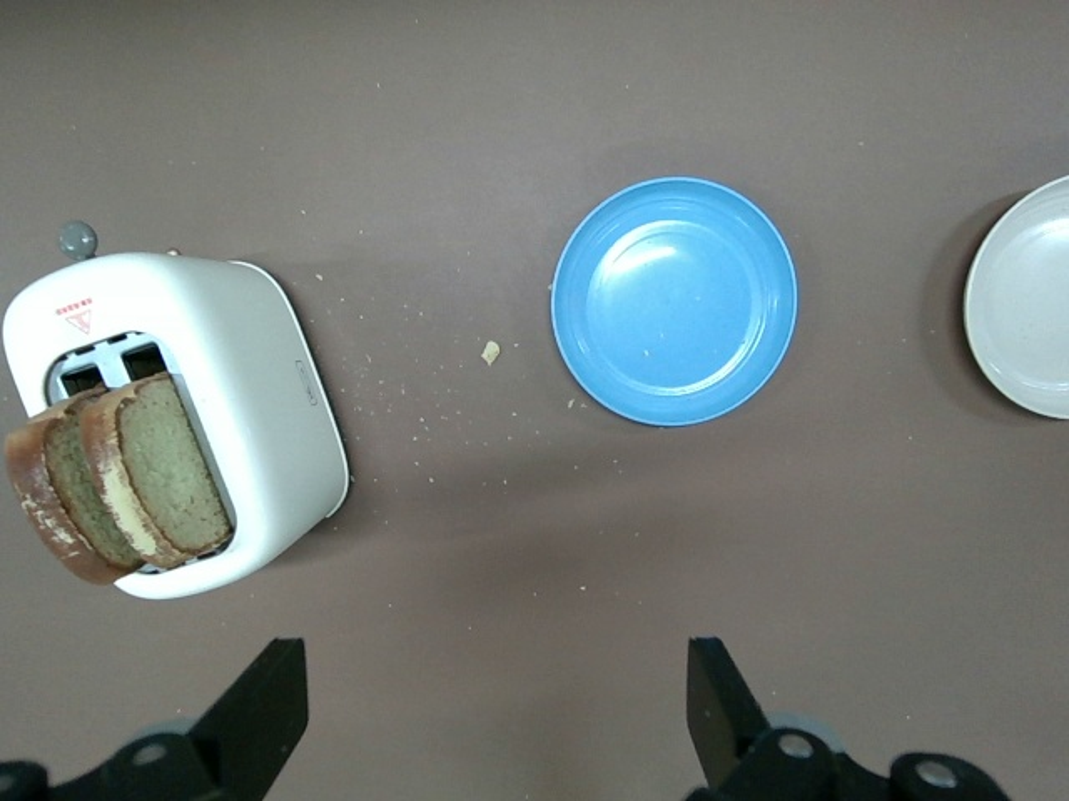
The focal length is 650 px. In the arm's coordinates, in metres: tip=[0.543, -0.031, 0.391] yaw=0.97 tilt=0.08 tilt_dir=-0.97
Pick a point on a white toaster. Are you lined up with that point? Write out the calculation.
White toaster: at (269, 392)
Going straight down, the gripper lands at: (542, 403)
Offset right in the image ≈ -0.187 m
Offset up in the image ≈ 0.027 m
Image right, in the arm's axes = (cos(yaw), sin(yaw)) = (cos(0.97), sin(0.97)) = (0.565, 0.825)
Image up, in the arm's axes = (-sin(yaw), cos(yaw)) = (-0.825, 0.565)
Move = offset right · image right + offset up · image up = -0.187 · (0.565, 0.825) + 0.027 · (-0.825, 0.565) = (-0.128, -0.139) m
Target = tip + move = (0.543, -0.031) + (-0.128, -0.139) = (0.415, -0.170) m
Distance to move = √((-0.128)² + (-0.139)²) = 0.189 m
Lined up (within 0.02 m)? 0.189 ≥ 0.02, so no
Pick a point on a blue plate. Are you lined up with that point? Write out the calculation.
Blue plate: at (672, 301)
Going straight down, the gripper lands at: (542, 403)
Offset right in the image ≈ 0.109 m
Offset up in the image ≈ 0.085 m
Image right, in the arm's axes = (cos(yaw), sin(yaw)) = (cos(0.97), sin(0.97)) = (0.565, 0.825)
Image up, in the arm's axes = (-sin(yaw), cos(yaw)) = (-0.825, 0.565)
Move = offset right · image right + offset up · image up = 0.109 · (0.565, 0.825) + 0.085 · (-0.825, 0.565) = (-0.009, 0.138) m
Target = tip + move = (0.543, -0.031) + (-0.009, 0.138) = (0.534, 0.107) m
Distance to move = √((-0.009)² + 0.138²) = 0.138 m
Lined up (within 0.02 m)? 0.138 ≥ 0.02, so no
